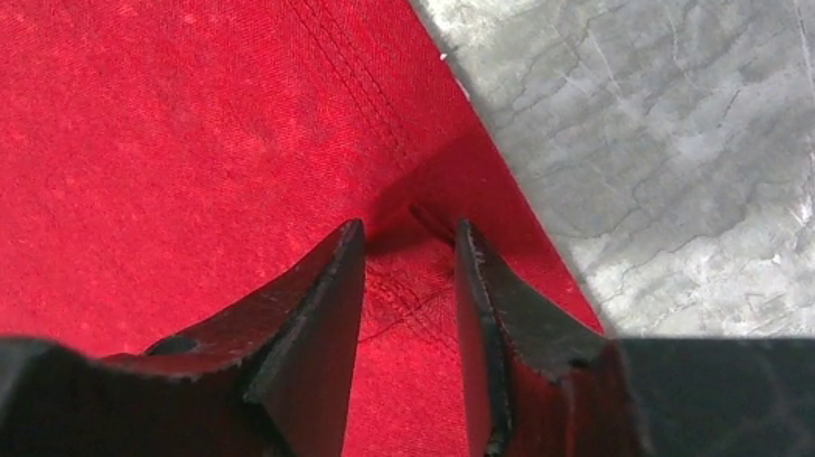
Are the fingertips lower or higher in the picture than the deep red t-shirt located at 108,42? Lower.
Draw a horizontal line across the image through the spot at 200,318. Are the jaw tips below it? No.
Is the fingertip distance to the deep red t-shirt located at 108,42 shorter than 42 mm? No.
